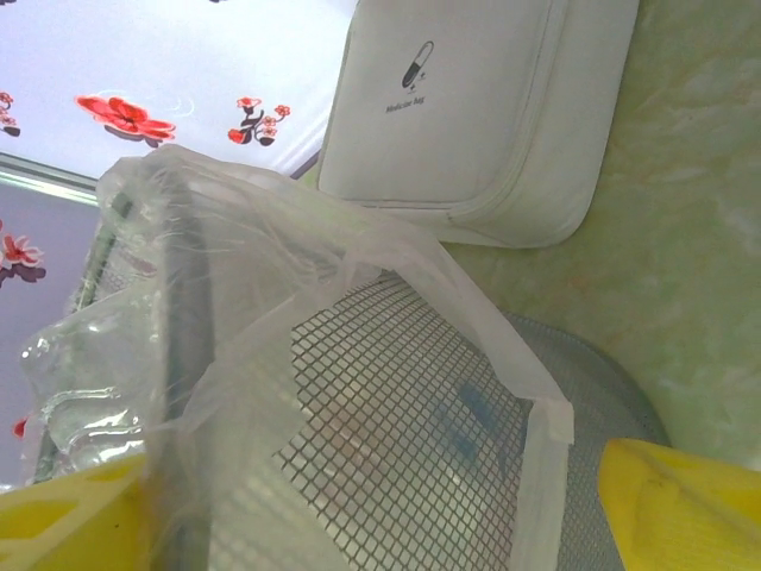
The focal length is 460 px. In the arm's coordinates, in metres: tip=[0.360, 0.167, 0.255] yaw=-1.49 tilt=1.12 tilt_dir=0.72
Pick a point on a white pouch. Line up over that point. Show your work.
White pouch: at (476, 119)
Where the gripper would land: (568, 463)
Error right in the image ≈ -0.077 m
Error up in the image ≈ 0.215 m
Image right, in the arm's axes = (cos(yaw), sin(yaw)) = (cos(-1.49), sin(-1.49)) = (0.081, -0.997)
Image up, in the arm's axes = (-sin(yaw), cos(yaw)) = (0.997, 0.081)
Move = error right × image right + error up × image up = -0.077 × (0.081, -0.997) + 0.215 × (0.997, 0.081) = (0.208, 0.094) m
New position = tip + move = (0.360, 0.167) + (0.208, 0.094) = (0.568, 0.261) m
Distance to move = √(0.208² + 0.094²) = 0.228 m
Already lined up (within 0.02 m)? 0.228 ≥ 0.02, so no
